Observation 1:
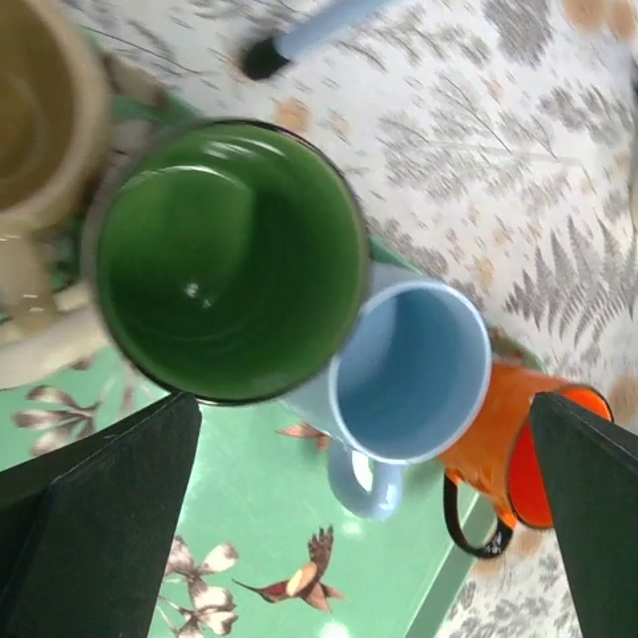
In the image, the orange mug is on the right.
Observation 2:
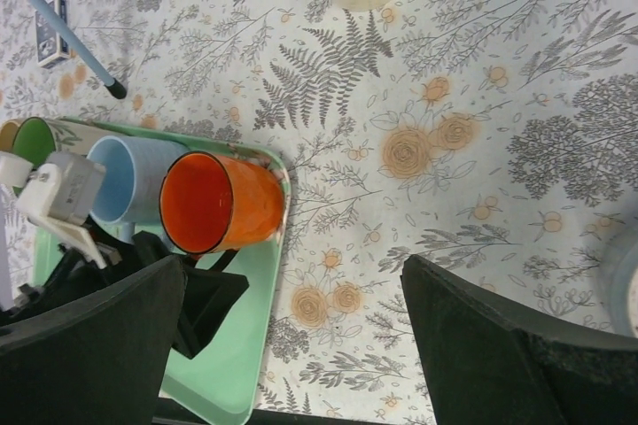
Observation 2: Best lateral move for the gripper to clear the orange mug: right.
